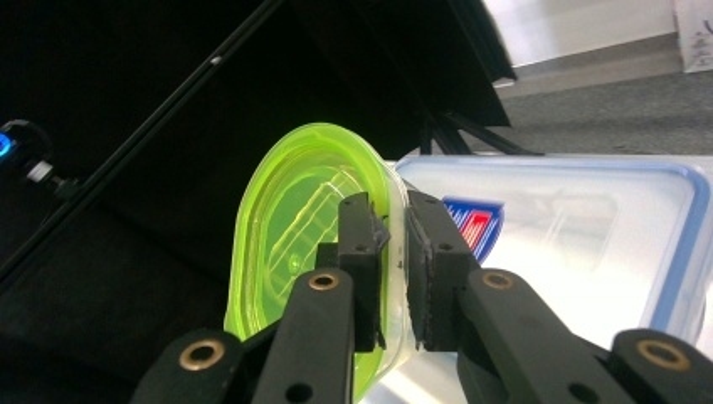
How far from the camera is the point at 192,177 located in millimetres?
1178

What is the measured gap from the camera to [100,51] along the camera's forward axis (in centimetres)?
98.1

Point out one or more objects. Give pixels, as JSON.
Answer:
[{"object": "blue-edged lid", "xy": [587, 228]}]

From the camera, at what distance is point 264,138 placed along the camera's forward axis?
1284 mm

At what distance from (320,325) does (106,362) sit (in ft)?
4.374

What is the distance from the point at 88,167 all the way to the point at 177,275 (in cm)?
41.7

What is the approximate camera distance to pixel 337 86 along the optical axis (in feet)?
4.525

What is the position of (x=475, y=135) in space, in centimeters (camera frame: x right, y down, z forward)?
(47.4, -26.3, 145.3)

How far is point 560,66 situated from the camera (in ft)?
5.386

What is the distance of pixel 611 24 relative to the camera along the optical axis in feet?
4.641

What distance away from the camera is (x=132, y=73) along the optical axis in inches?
40.55

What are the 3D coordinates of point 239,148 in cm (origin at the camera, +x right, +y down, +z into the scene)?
(-39.6, -17.9, 124.5)

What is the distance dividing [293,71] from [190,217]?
610mm

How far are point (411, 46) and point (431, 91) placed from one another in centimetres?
20.6

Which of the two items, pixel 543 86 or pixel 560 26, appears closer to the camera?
pixel 560 26

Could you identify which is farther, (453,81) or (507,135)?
(507,135)

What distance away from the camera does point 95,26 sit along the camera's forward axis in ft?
3.163

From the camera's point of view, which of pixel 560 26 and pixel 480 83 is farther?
pixel 560 26
